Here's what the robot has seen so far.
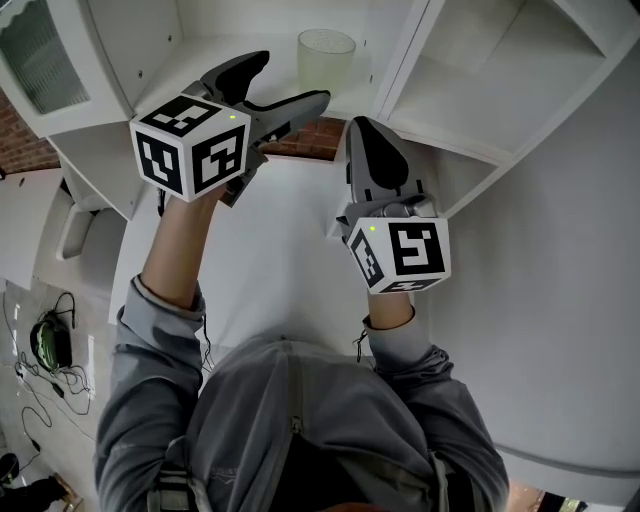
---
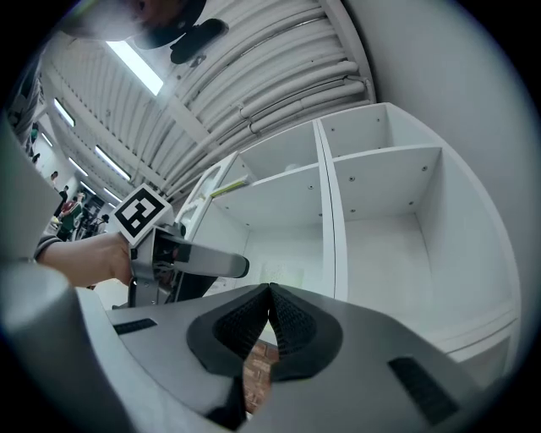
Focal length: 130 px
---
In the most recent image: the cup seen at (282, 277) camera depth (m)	0.419
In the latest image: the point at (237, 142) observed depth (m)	1.184
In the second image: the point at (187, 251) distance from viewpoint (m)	0.120
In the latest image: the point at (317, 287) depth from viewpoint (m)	0.347
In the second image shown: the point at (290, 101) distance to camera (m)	0.835
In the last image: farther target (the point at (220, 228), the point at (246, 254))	point at (246, 254)
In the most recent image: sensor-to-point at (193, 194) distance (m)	0.611
